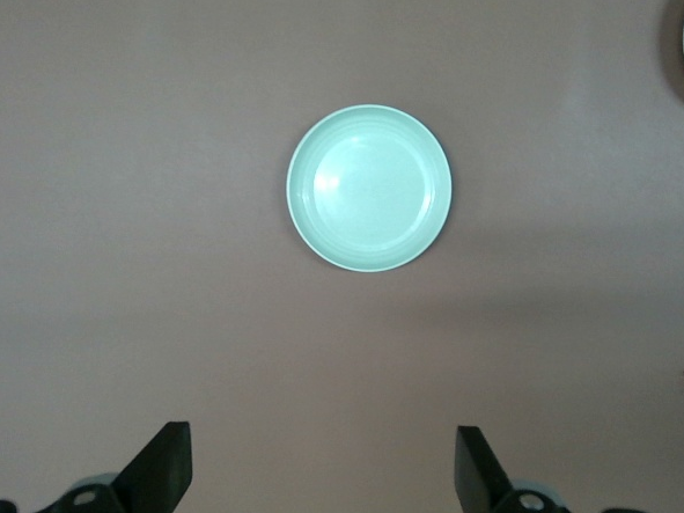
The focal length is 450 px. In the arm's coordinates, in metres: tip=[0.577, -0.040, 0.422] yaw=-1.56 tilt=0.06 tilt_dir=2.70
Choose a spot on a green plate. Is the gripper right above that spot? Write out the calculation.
Green plate: pixel (368, 174)
Where the gripper would land: (353, 280)
Offset right in the picture ≈ 0.021 m
Offset up in the picture ≈ 0.135 m
Picture right, in the arm's axes = (cos(yaw), sin(yaw)) = (cos(-1.56), sin(-1.56)) = (0.011, -1.000)
Picture up, in the arm's axes = (-sin(yaw), cos(yaw)) = (1.000, 0.011)
Move = offset right * picture right + offset up * picture up = 0.021 * (0.011, -1.000) + 0.135 * (1.000, 0.011) = (0.135, -0.020) m
Target = tip + move = (0.577, -0.040) + (0.135, -0.020) = (0.712, -0.060) m
Length of the move = sqrt(0.135^2 + (-0.020)^2) = 0.136 m
Lined up (within 0.02 m)? 0.136 >= 0.02, so no
